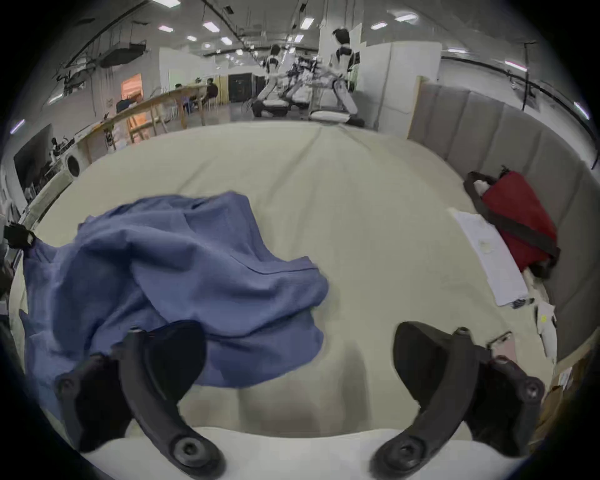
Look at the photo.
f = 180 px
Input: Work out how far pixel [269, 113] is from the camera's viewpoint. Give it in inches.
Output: 106.9 in.
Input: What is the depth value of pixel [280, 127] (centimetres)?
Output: 57.2 cm.
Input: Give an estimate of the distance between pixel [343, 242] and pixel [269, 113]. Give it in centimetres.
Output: 350.6 cm.
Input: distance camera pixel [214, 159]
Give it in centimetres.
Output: 34.0 cm.
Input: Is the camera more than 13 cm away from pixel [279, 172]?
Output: Yes.
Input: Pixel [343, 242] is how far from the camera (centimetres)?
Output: 19.3 cm.
